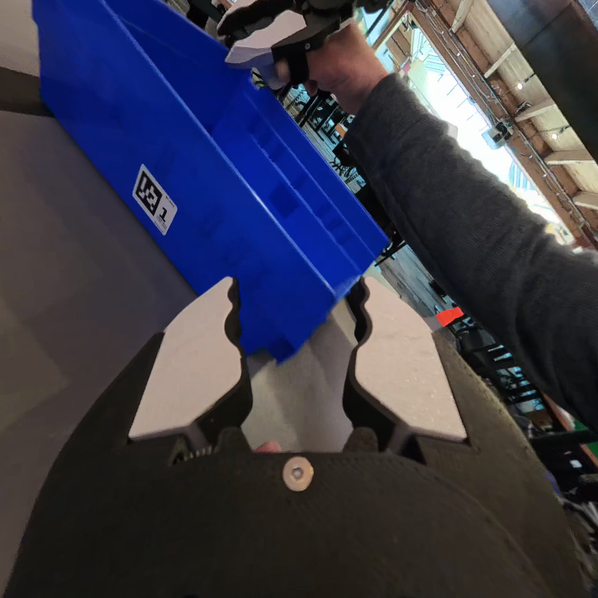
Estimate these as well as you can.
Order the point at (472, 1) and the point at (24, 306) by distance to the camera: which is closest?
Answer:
point at (24, 306)
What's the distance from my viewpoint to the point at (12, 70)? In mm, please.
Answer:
198
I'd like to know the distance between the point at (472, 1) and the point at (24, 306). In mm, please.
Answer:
7472
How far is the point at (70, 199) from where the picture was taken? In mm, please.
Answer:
174
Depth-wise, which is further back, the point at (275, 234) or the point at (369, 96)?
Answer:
point at (369, 96)
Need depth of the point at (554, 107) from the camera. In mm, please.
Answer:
4497
